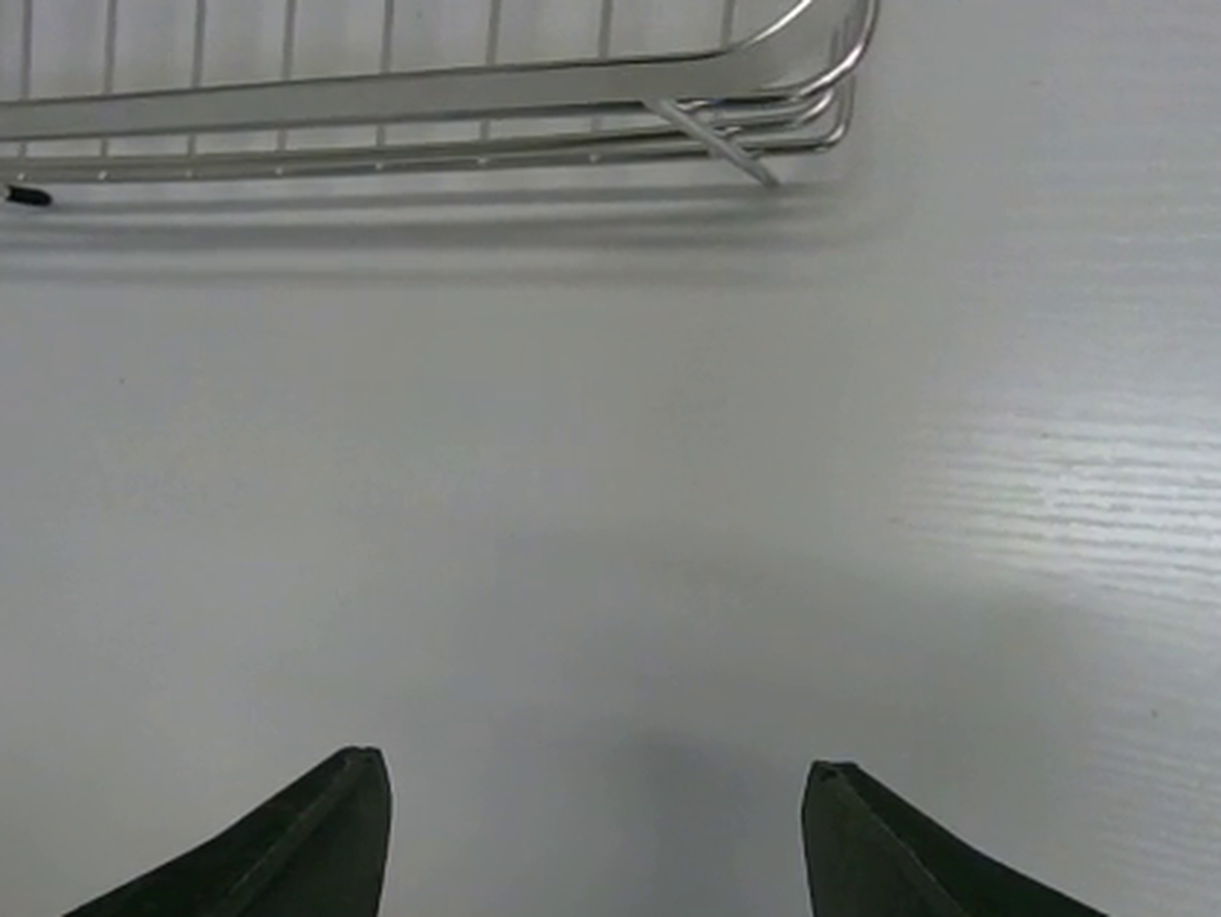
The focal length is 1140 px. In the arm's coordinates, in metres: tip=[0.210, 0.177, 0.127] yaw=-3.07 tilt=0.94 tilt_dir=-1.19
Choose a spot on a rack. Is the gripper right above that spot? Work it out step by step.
Rack: pixel (13, 56)
Spot straight below the gripper: (808, 719)
Error right in the picture ≈ -0.244 m
Error up in the picture ≈ 0.205 m
Picture right, in the arm's axes = (cos(yaw), sin(yaw)) = (cos(-3.07), sin(-3.07)) = (-0.997, -0.072)
Picture up, in the arm's axes = (-sin(yaw), cos(yaw)) = (0.072, -0.997)
Move = error right * picture right + error up * picture up = -0.244 * (-0.997, -0.072) + 0.205 * (0.072, -0.997) = (0.258, -0.187) m
Target = tip + move = (0.210, 0.177) + (0.258, -0.187) = (0.468, -0.010) m
Length of the move = sqrt(0.258^2 + (-0.187)^2) = 0.319 m
Lined up (within 0.02 m)? 0.319 >= 0.02, so no
